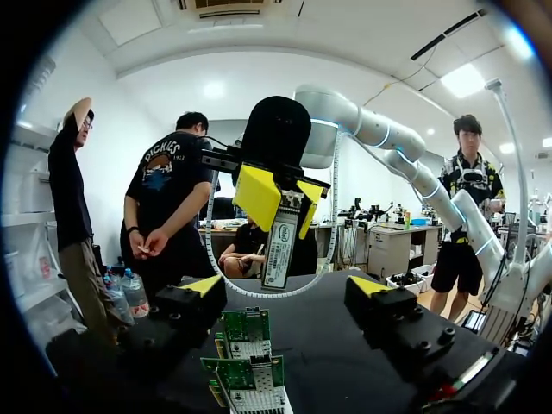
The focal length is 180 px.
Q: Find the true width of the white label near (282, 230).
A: Approx. 0.5 in.
